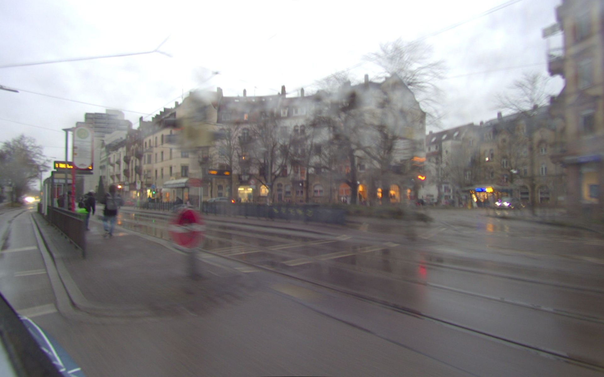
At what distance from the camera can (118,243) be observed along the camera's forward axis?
10454mm

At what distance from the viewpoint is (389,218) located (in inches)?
842

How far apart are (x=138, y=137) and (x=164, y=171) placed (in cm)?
2061

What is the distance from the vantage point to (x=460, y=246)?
32.6ft

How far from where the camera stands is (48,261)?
7892 millimetres

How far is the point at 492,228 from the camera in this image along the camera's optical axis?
24441 millimetres

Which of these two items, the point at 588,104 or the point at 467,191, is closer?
the point at 588,104

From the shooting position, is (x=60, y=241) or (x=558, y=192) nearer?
(x=60, y=241)

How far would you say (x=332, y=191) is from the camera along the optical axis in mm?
52399

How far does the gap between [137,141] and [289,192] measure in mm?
46306

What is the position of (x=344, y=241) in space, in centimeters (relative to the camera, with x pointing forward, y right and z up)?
(1107, 167, -185)

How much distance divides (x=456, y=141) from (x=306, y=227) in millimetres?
72170

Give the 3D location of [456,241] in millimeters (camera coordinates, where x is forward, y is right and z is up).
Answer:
(11219, 5678, -1865)

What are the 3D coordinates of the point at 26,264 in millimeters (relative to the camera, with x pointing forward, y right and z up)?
(7712, -6664, -1851)

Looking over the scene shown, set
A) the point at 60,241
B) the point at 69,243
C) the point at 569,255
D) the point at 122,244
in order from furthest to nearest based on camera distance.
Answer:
the point at 60,241 > the point at 122,244 > the point at 69,243 > the point at 569,255

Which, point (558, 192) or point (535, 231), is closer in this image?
point (535, 231)

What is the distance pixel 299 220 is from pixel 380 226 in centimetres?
598

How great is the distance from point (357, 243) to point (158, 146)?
2517 inches

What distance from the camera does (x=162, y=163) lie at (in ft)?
211

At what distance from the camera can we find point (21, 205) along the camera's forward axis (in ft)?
234

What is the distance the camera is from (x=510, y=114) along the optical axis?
2397cm

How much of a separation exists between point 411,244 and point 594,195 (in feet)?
70.2

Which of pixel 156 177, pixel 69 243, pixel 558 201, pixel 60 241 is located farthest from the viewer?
pixel 156 177
